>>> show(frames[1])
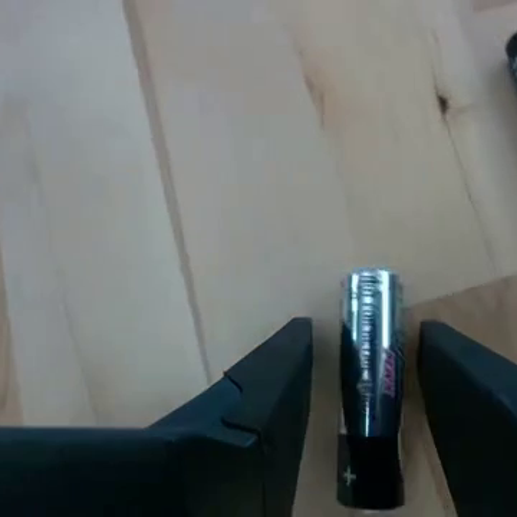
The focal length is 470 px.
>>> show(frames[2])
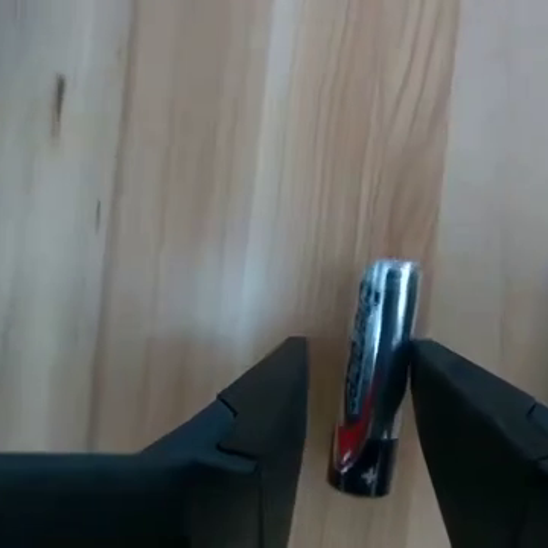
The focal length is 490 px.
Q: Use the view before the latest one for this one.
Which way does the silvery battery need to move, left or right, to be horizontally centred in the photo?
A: Left.
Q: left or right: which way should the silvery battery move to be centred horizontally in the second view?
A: Left.
